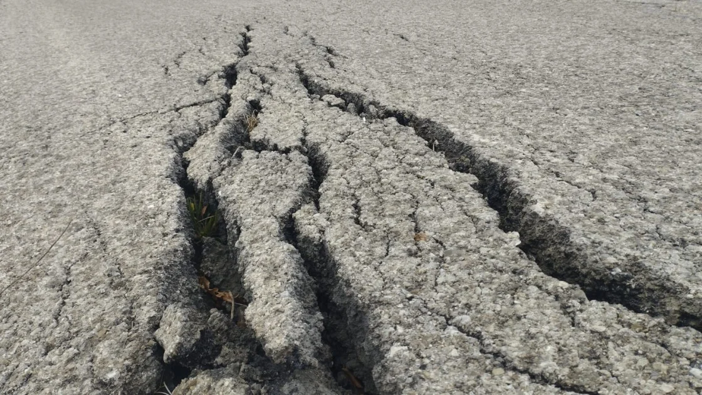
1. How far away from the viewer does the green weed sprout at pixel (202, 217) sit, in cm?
around 68.7 centimetres
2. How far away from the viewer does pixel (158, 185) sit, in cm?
around 70.5 centimetres
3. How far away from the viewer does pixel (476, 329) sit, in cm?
around 50.5 centimetres
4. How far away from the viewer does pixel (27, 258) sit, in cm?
around 61.7 centimetres
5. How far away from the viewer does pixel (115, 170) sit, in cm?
around 74.2 centimetres
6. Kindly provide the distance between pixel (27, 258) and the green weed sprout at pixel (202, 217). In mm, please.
around 170 millimetres
